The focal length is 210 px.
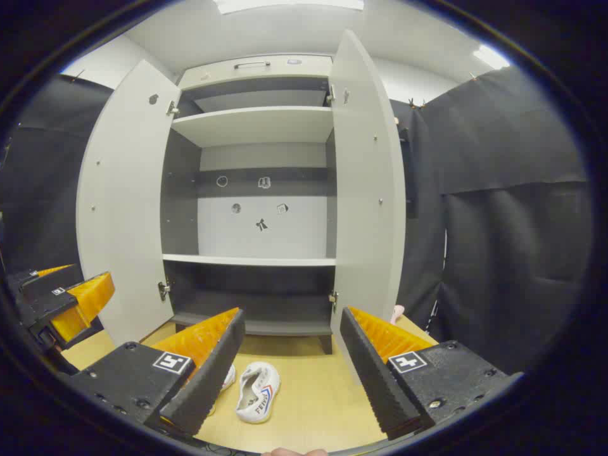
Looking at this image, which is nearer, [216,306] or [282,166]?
[216,306]

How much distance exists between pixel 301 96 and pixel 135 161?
23.24 inches

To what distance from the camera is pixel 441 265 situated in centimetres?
99.0

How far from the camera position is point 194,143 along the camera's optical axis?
2.057 ft

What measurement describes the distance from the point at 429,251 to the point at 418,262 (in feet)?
0.306

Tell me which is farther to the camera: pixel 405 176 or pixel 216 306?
pixel 405 176

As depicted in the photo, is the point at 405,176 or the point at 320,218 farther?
the point at 405,176

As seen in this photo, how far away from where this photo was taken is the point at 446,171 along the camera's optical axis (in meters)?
0.899

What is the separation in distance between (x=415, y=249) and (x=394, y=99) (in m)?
1.095

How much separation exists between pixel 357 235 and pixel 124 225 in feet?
1.535

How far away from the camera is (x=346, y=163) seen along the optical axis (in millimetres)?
384

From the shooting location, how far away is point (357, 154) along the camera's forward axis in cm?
31.5

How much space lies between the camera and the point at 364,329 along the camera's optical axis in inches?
4.52

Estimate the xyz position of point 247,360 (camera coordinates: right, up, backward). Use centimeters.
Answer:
(-15.0, -42.3, -44.1)

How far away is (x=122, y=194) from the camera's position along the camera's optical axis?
29.0 centimetres

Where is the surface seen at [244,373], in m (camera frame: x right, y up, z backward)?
(-0.126, -0.375, -0.332)

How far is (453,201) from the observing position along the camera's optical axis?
882 mm
